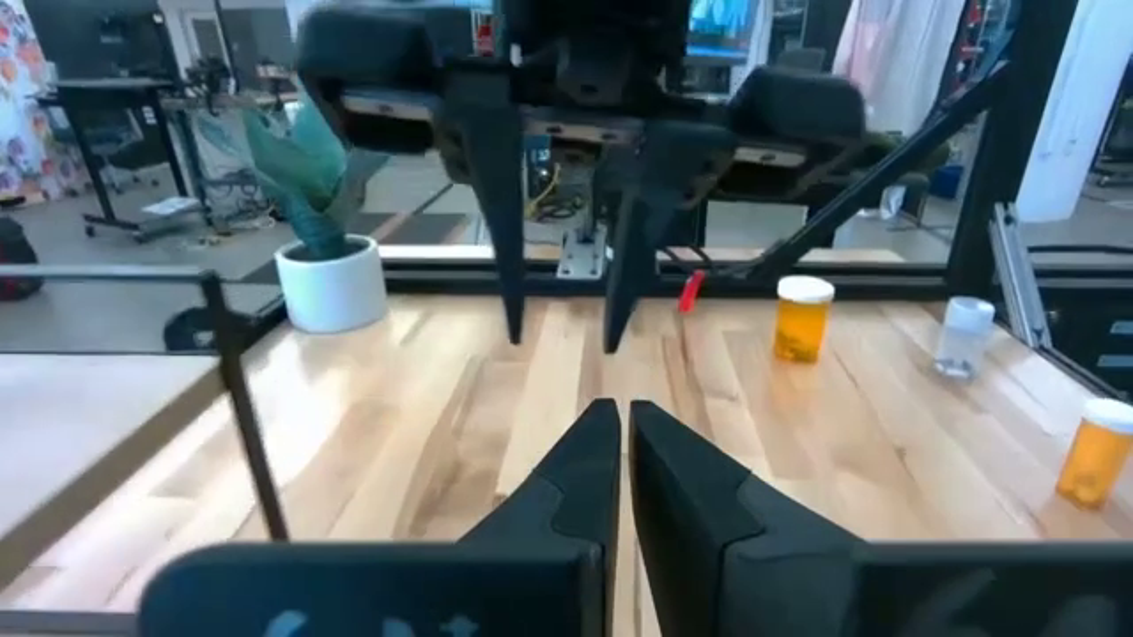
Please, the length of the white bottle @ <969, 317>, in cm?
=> 6.8 cm
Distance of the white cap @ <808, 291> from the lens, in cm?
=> 48.3 cm
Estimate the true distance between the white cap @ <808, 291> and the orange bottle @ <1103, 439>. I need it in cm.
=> 21.3 cm
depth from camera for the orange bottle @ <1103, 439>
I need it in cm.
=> 31.9 cm
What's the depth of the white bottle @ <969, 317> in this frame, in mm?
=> 456 mm
